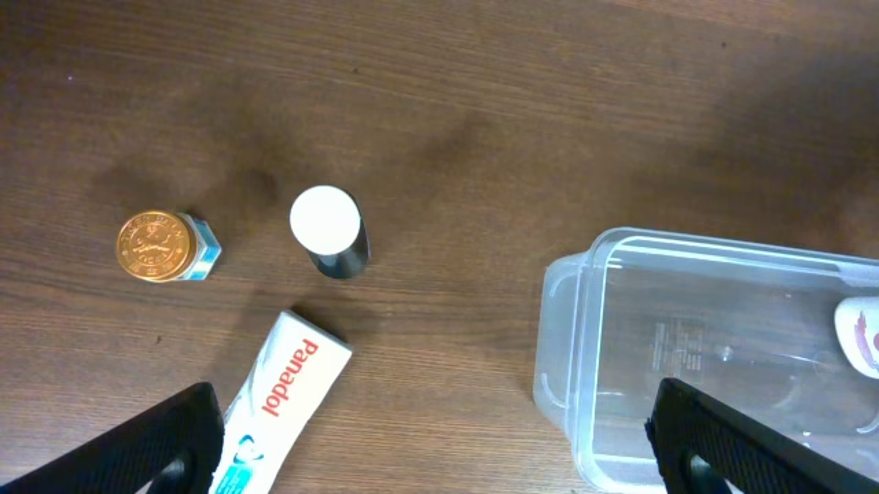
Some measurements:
Query: If the goal is to get the white toothpaste box located at column 304, row 357 nearer the photo's vertical midline, should I tap its left or right side?
Result: left
Query: If this photo were printed on thin paper and viewed from the back against a light, which side would the white toothpaste box located at column 304, row 357 be on, left or right?
Result: right
Query: Hand placement for shoving the white cap located at column 324, row 213 away from the gripper: right or left side of it, from the camera's view?
Result: right
